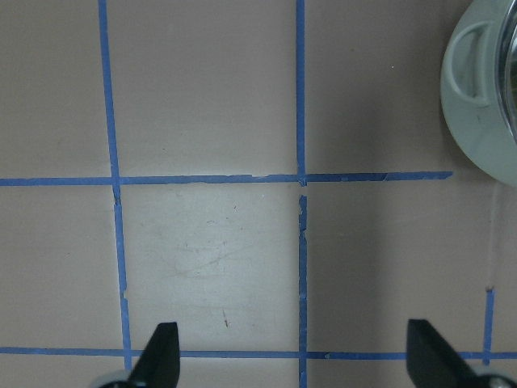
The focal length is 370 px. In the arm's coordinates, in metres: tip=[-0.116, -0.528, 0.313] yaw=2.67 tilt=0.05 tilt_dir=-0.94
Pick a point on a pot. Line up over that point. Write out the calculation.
Pot: pixel (472, 68)
Spot straight below the gripper: (283, 217)
Error right in the picture ≈ 0.172 m
Error up in the picture ≈ 0.152 m
Picture right, in the arm's axes = (cos(yaw), sin(yaw)) = (cos(2.67), sin(2.67)) = (-0.891, 0.454)
Picture up, in the arm's axes = (-sin(yaw), cos(yaw)) = (-0.454, -0.891)
Move = error right × picture right + error up × picture up = 0.172 × (-0.891, 0.454) + 0.152 × (-0.454, -0.891) = (-0.222, -0.057) m
Target = tip + move = (-0.116, -0.528) + (-0.222, -0.057) = (-0.338, -0.585) m
Length of the move = √((-0.222)² + (-0.057)²) = 0.229 m
Already lined up (within 0.02 m)? 0.229 ≥ 0.02, so no
